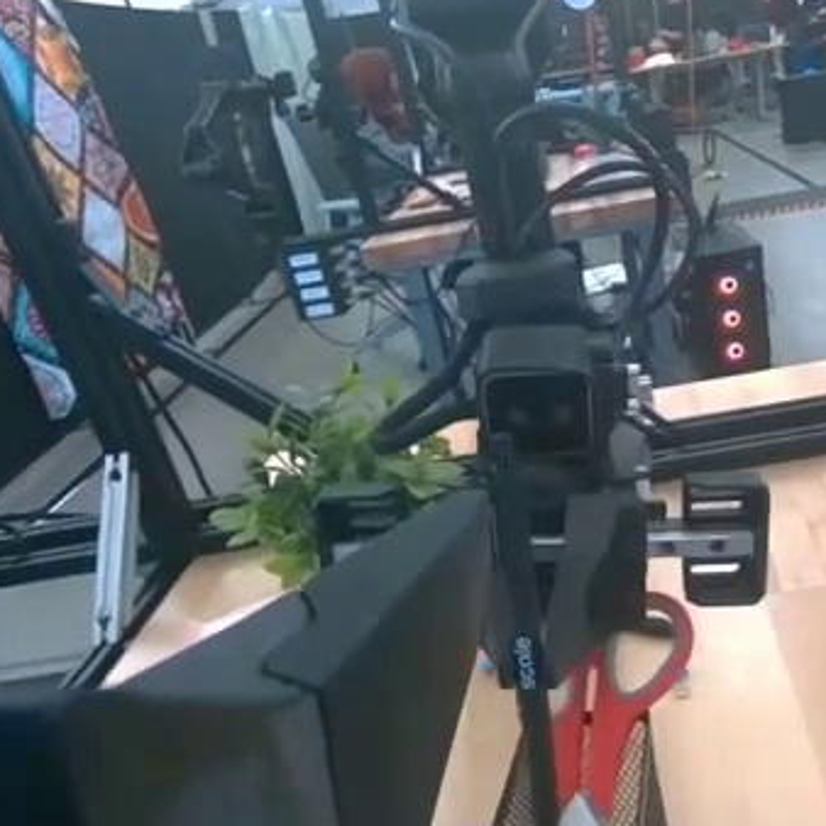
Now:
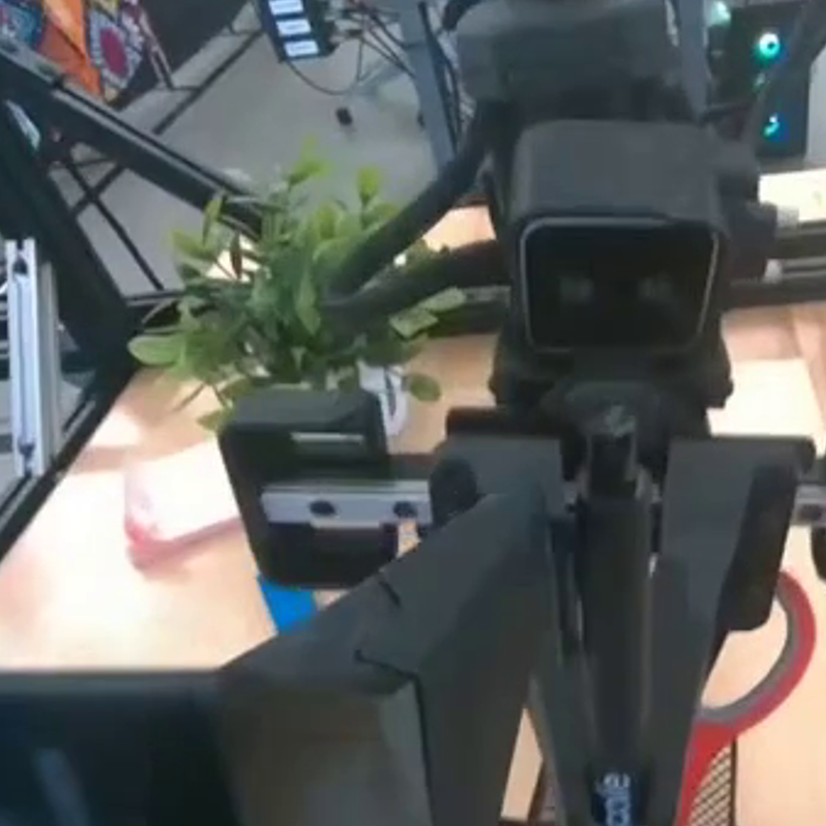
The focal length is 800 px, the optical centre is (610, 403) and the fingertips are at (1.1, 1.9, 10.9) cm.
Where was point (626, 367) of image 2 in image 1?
[547, 462]
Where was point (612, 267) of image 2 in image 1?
[536, 402]
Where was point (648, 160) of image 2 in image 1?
[551, 342]
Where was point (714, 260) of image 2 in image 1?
[589, 394]
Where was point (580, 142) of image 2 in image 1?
[515, 335]
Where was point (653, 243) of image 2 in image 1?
[555, 385]
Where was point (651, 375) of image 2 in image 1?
[561, 467]
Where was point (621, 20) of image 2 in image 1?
[553, 272]
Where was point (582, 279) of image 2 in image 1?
[520, 410]
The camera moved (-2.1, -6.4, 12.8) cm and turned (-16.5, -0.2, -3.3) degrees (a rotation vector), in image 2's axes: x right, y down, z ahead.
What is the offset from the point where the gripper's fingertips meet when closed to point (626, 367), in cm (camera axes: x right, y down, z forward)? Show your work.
In image 1: (547, 462)
Lens distortion: small
With the camera's turn undone = (547, 462) rotated by (16.5, 0.2, 3.3) degrees = (552, 225)
Parallax in y = 225 - 367 = -142 px
Pixels from centre = 225 - 403 = -178 px
Depth = (focal length × move down - pixels from centre × move ahead) / parallax = (800 × (-6.4) - (-178) × 12.8) / (-142) = (-5120 - (-2278.4)) / (-142) = -2841.6 / (-142) = 20.0 cm
Right of the camera = (x - centre x) × depth / focal length = (626 - 610) × 20.0 / 800 = 0.4 cm
Down from the camera = (y - centre y) × depth / focal length = (367 - 403) × 20.0 / 800 = -0.9 cm
Offset = (right, down, depth) - fingertips = (0.4, -0.9, 20.0) - (1.1, 1.9, 10.9) = (-0.7, -2.8, 9.1) cm
Between the fingers? no
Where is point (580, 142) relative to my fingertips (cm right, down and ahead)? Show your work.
In image 1: (515, 335)
Lens distortion: small
With the camera's turn undone = (515, 335) rotated by (16.5, 0.2, 3.3) degrees = (523, 84)
Parallax in y = 84 - 142 = -58 px
Pixels from centre = 84 - 403 = -319 px
Depth = (focal length × move down - pixels from centre × move ahead) / parallax = (800 × (-6.4) - (-319) × 12.8) / (-58) = (-5120 - (-4083.2)) / (-58) = -1036.8 / (-58) = 17.9 cm
Right of the camera = (x - centre x) × depth / focal length = (580 - 610) × 17.9 / 800 = -0.7 cm
Down from the camera = (y - centre y) × depth / focal length = (142 - 403) × 17.9 / 800 = -5.8 cm
Offset = (right, down, depth) - fingertips = (-0.7, -5.8, 17.9) - (1.1, 1.9, 10.9) = (-1.8, -7.7, 7.0) cm
Between the fingers? no
